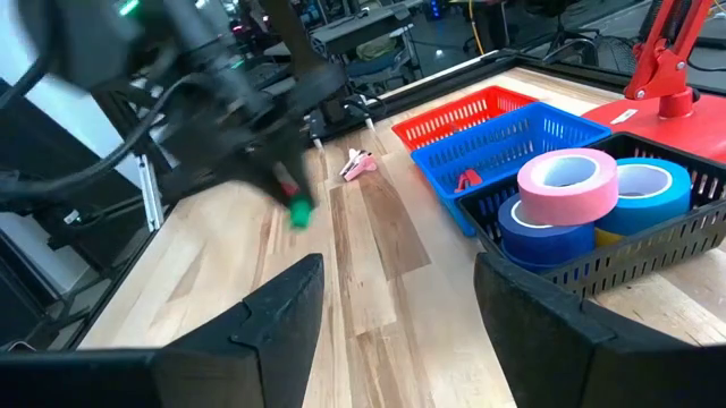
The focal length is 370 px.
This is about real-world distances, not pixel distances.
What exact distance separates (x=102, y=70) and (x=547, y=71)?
0.649m

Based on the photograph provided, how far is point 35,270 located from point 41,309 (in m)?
0.303

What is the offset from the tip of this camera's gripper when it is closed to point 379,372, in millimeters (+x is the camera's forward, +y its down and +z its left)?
(148, 101, 5)

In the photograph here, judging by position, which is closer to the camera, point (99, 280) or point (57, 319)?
point (57, 319)

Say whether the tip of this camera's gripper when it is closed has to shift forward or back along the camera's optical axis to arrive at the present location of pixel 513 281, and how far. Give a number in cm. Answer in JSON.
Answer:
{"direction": "back", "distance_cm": 2.5}

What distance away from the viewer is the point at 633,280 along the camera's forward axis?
247mm

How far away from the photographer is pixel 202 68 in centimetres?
26.8

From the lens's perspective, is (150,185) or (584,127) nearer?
(584,127)

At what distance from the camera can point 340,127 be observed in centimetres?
72.7

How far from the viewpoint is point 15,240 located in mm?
2535

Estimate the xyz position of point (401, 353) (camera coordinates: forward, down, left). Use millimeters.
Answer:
(265, 109, -21)

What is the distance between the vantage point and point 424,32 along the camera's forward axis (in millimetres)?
3798

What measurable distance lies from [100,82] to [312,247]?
26.0cm

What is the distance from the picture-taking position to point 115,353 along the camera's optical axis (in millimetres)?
35

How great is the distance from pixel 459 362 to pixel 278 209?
1.226ft

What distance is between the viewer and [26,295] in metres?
2.412

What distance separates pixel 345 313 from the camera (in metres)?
0.318

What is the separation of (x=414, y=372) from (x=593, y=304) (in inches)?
7.88

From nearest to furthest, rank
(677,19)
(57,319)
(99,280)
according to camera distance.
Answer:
(677,19) < (57,319) < (99,280)

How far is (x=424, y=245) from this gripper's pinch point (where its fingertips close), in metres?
0.253

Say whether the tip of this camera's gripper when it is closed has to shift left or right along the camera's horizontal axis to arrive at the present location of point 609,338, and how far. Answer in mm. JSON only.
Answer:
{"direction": "right", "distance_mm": 28}

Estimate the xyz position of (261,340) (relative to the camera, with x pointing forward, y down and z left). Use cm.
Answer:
(6.0, 2.3, 1.8)

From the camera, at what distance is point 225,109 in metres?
0.250

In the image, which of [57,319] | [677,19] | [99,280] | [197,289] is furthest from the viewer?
[99,280]

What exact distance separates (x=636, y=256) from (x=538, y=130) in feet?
0.701

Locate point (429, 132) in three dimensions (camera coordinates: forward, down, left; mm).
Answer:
(507, -98, -80)

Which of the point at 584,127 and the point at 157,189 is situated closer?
the point at 584,127
